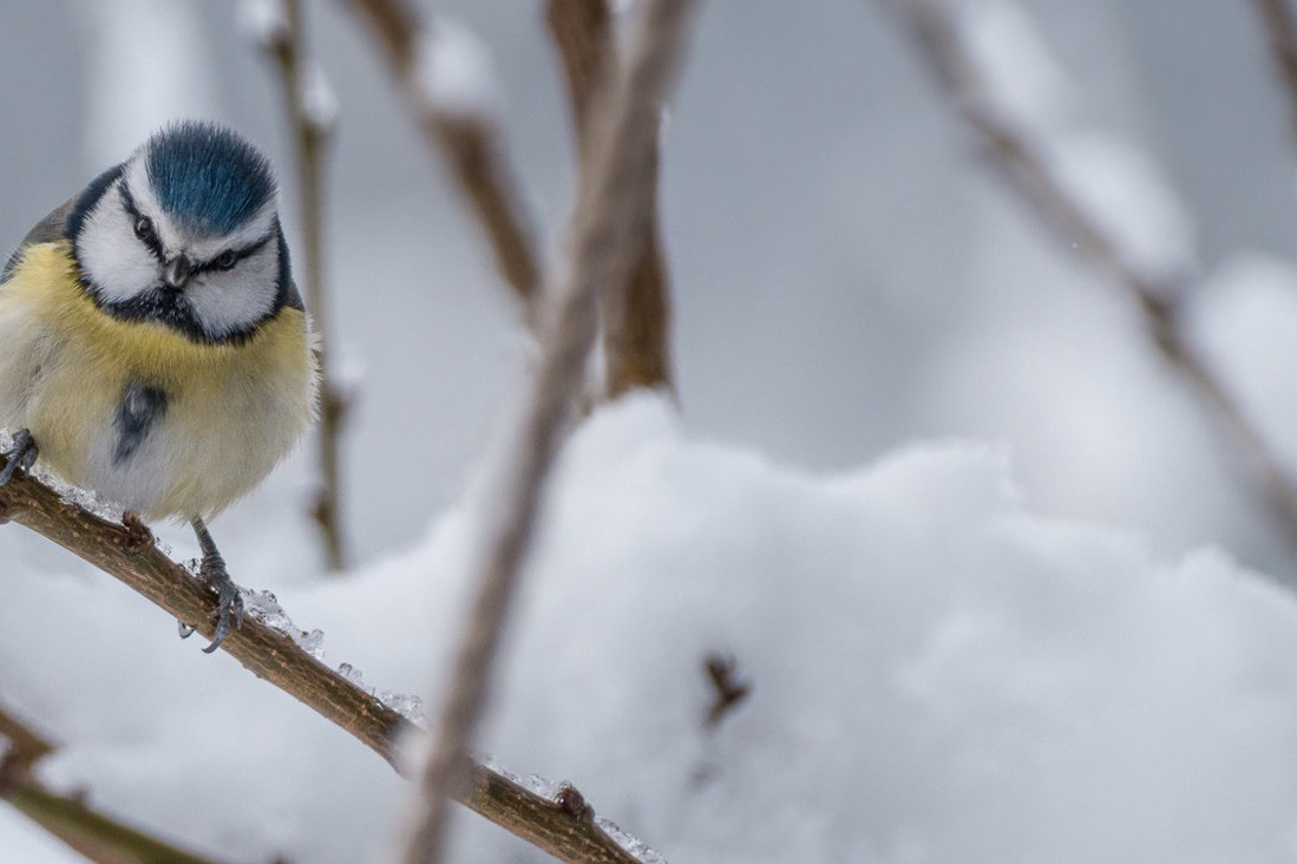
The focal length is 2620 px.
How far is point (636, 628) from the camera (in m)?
0.375
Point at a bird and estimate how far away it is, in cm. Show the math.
Location: (155, 339)
Endpoints: (177, 123), (185, 633)
Apparent size = sqrt((185 - 177)**2 + (633 - 123)**2) = 510 px
Actual size ~ 8.3 cm
Depth = focal length * actual size / apparent size = 2620 * 8.3 / 510 = 42.6 cm
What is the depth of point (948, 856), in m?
0.355
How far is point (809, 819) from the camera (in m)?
0.361
